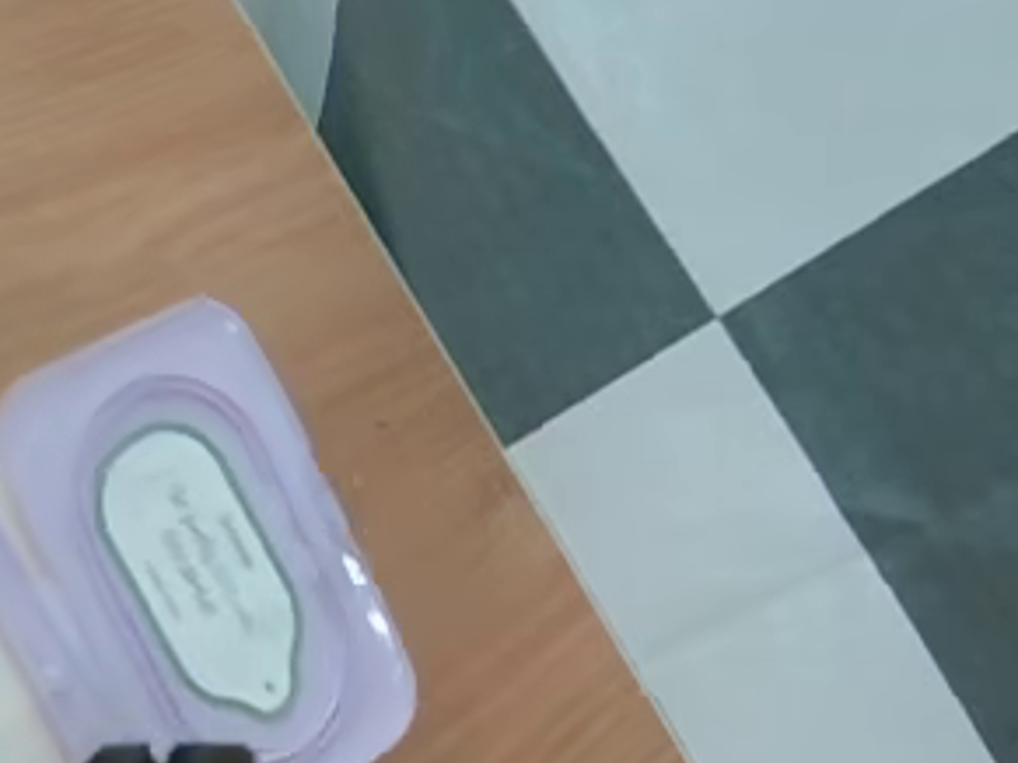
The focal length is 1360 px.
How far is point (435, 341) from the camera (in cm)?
44.2
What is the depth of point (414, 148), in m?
0.436
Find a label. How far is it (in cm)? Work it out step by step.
Pixel: (190, 547)
Endpoints: (131, 439), (279, 713)
Size in the image = √((279 - 131)² + (713 - 439)²) = 311 px
Real size ≈ 6.8 cm
Distance from the camera = focal length × real size / size in the image = 1360 × 6.8 / 311 = 29.7 cm
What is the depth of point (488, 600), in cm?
41.4
